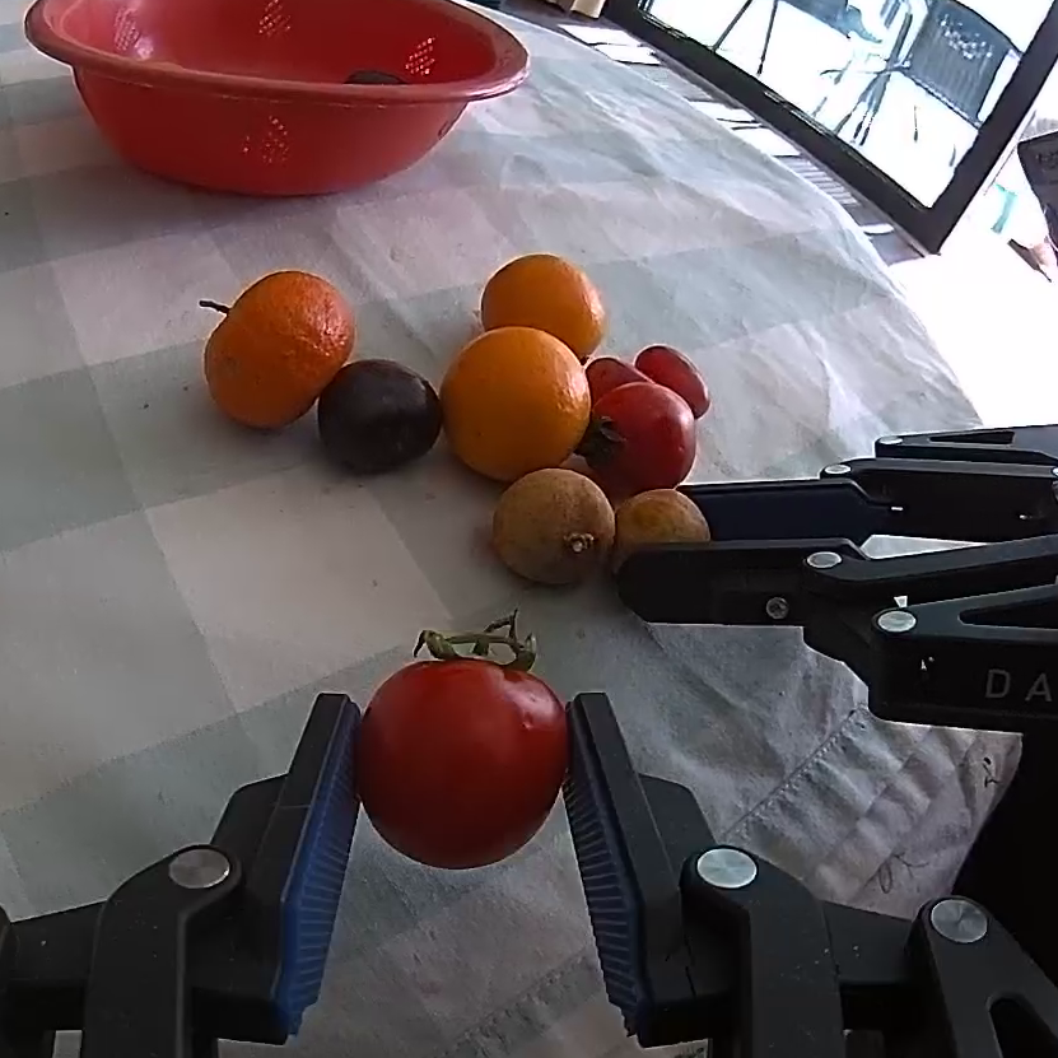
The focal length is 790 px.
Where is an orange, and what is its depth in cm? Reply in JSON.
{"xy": [516, 395], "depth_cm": 18.7}
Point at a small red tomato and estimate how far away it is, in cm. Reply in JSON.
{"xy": [677, 367], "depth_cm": 23.9}
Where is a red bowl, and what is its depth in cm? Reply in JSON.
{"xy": [218, 45], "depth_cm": 31.1}
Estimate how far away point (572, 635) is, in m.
0.18
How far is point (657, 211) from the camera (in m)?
0.34
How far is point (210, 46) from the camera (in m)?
0.31
